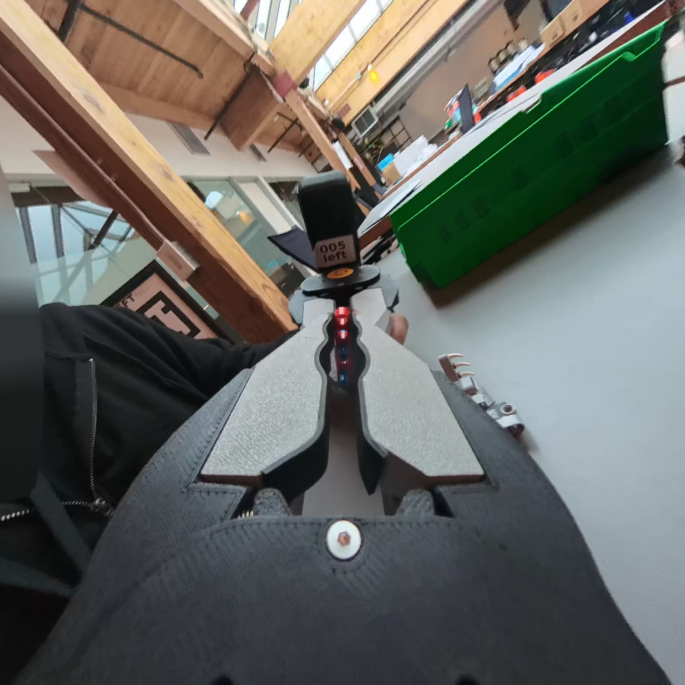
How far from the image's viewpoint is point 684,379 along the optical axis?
136mm

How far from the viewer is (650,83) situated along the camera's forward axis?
0.273 meters

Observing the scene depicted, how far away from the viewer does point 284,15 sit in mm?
4357

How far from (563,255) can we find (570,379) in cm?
16.1

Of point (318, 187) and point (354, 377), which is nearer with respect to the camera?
point (354, 377)

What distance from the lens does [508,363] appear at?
215 mm

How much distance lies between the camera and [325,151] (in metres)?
4.622

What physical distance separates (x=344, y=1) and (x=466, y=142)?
4.696m

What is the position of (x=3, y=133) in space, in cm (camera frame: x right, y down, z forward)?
(-227.6, -140.4, 192.9)

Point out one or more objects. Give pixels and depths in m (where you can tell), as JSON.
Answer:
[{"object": "green bin", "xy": [537, 178], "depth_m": 0.318}, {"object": "grey toothed assembly", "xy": [478, 392]}]

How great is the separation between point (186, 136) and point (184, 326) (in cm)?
435.0

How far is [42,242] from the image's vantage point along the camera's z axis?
2.648m

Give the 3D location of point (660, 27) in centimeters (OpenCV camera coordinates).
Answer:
(28.2, -28.0, 25.5)

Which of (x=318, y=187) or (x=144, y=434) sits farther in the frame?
(x=144, y=434)

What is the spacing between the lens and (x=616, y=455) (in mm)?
131

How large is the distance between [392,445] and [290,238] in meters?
1.478

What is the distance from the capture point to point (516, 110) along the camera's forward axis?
0.770 m

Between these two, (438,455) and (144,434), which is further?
(144,434)
